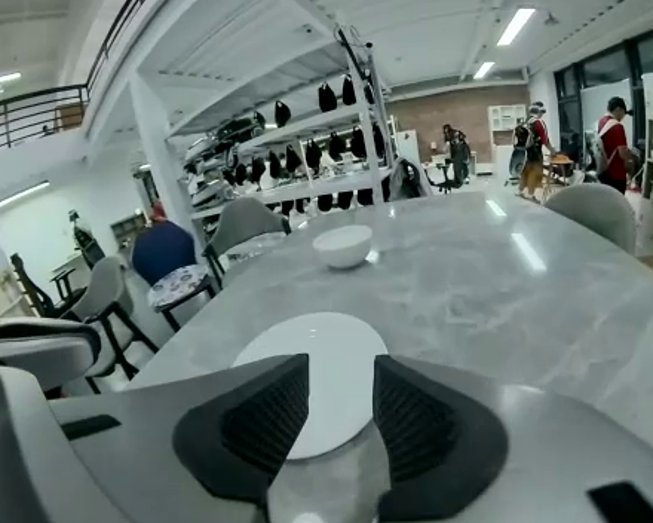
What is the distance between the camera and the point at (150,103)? 1.62 meters
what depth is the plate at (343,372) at 0.19 meters
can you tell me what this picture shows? a gripper with black fingers is over a white plate on a grey marbled table, with a white bowl further back, chairs around it, and shelves and a few people in a big bright room behind.
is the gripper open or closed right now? the gripper is open.
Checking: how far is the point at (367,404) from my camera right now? 0.16 meters
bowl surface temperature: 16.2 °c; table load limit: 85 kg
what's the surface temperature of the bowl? the bowl's surface temperature is 16.2 °c.
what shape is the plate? the plate is round.
